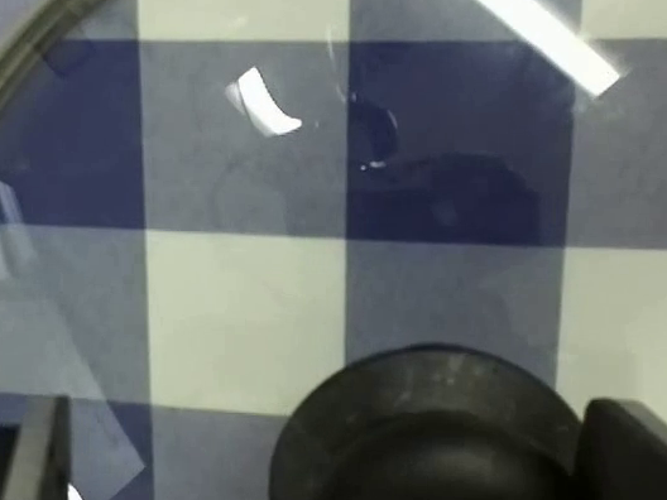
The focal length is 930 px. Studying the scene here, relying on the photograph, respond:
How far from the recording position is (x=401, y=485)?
0.508 ft

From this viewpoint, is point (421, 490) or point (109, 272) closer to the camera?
point (421, 490)

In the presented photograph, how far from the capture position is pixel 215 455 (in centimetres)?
21.1

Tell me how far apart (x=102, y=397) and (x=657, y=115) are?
130mm

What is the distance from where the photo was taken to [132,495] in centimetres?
21.3

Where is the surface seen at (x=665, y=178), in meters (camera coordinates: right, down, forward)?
(0.063, -0.013, 0.200)

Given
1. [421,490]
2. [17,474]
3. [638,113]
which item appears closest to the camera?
[17,474]

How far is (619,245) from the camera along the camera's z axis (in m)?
0.202

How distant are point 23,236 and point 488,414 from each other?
4.30 inches

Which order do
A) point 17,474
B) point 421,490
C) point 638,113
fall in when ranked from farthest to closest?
point 638,113 > point 421,490 > point 17,474

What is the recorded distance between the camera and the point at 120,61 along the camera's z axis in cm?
19.9

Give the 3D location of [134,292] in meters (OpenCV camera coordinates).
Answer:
(-0.045, 0.009, 0.206)

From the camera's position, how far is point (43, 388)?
21.0cm

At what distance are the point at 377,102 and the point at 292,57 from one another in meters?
0.020

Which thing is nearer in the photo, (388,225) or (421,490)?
(421,490)

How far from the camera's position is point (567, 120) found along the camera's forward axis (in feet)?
0.653

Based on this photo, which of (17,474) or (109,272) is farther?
(109,272)

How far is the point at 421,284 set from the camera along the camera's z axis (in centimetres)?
20.4

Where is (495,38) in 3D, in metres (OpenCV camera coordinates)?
(0.031, -0.041, 0.197)

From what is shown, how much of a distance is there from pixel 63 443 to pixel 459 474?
2.53 inches

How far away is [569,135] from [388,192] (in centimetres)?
3.6

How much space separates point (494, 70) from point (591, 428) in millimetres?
74

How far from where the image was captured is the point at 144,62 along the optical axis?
199 mm
